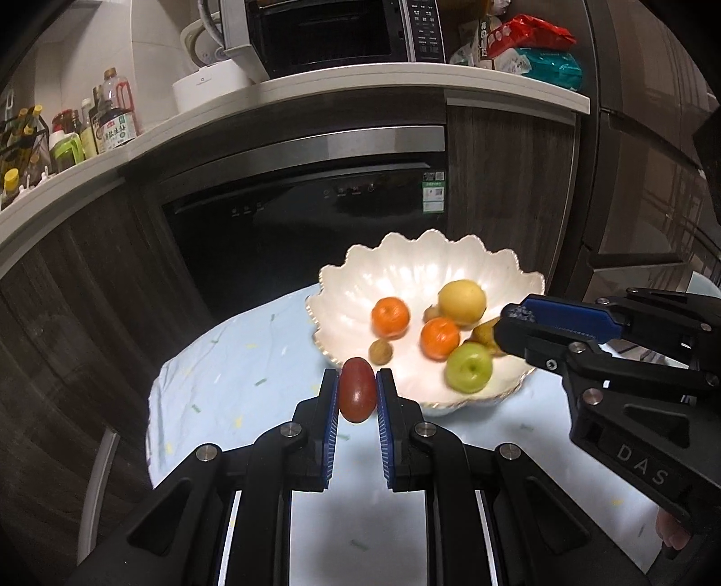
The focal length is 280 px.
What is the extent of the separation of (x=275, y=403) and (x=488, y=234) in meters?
0.525

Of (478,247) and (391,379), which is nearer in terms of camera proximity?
(391,379)

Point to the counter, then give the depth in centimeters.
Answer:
[234,379], 30.4 centimeters

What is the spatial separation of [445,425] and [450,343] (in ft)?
0.281

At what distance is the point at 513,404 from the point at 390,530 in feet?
0.572

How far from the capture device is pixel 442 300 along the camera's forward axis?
1.055ft

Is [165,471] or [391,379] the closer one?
[391,379]

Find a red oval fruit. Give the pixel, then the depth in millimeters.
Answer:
[357, 396], 110 millimeters

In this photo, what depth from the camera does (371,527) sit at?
16.9cm

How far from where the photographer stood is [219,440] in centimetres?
23.6

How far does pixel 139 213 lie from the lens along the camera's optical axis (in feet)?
1.428

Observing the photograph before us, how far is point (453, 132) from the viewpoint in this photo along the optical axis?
42.0 centimetres

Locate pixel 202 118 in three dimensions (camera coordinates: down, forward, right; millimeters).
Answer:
(-303, 350, -268)

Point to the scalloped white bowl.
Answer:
[361,275]

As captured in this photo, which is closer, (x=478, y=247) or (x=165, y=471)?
(x=165, y=471)

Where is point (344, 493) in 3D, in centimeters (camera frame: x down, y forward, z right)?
(17.4, 19.6, -1.4)

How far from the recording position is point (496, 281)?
35.4 centimetres

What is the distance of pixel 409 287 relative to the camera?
0.395 m

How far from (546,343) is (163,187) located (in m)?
0.643

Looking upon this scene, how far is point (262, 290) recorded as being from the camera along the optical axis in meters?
0.620
